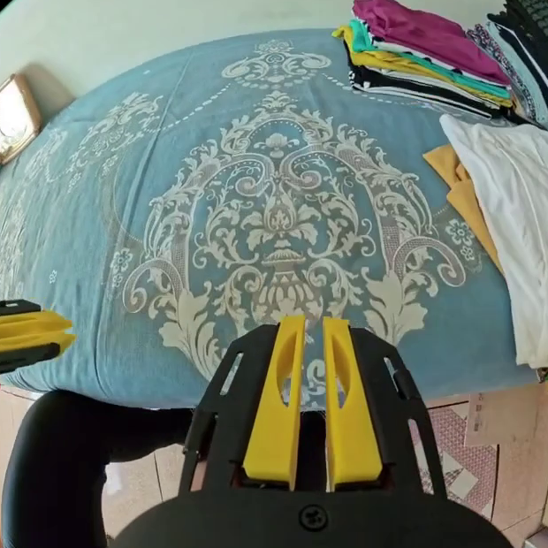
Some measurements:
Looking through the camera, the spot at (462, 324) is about 9 in away.
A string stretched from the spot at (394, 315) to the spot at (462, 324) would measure 3 in.
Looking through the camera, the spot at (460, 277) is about 9 in away.
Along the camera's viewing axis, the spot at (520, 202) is 8 in out.
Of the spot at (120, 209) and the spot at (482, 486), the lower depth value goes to the spot at (120, 209).
